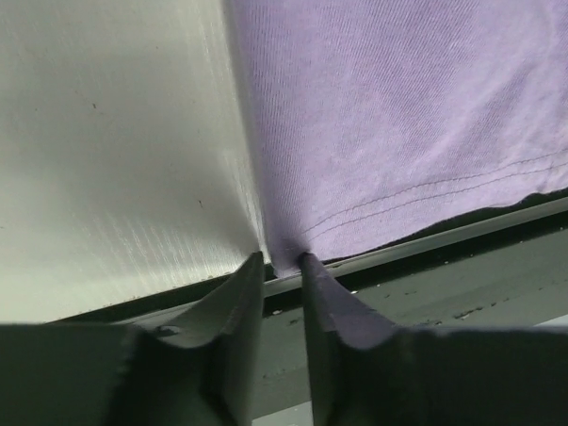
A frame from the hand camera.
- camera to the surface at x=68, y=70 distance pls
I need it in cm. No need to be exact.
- 8 cm
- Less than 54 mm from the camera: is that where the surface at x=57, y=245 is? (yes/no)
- no
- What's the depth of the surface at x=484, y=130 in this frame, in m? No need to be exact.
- 0.14 m
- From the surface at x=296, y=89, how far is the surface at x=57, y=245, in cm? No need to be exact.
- 9 cm
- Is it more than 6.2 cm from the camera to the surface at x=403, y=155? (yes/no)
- yes
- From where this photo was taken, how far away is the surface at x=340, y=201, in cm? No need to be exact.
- 14 cm
